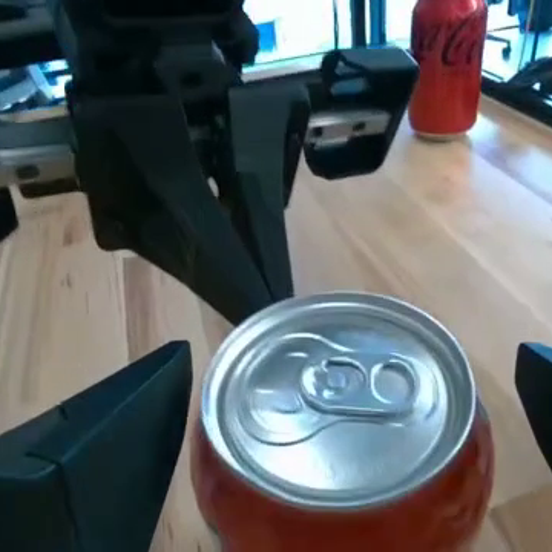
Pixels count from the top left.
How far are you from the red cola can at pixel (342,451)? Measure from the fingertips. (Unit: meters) It's 0.027 m.
